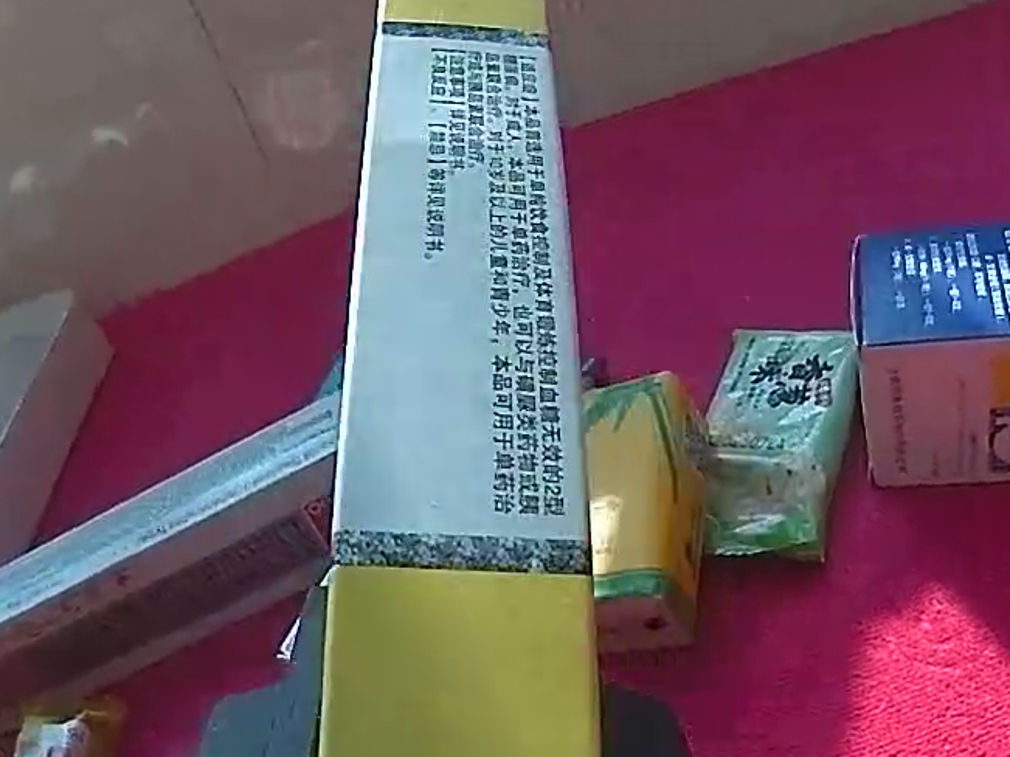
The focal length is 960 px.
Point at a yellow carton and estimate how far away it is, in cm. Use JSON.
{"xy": [458, 739], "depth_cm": 6.6}
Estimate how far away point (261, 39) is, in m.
0.459
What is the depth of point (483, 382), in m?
0.081
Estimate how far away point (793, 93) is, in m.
0.438
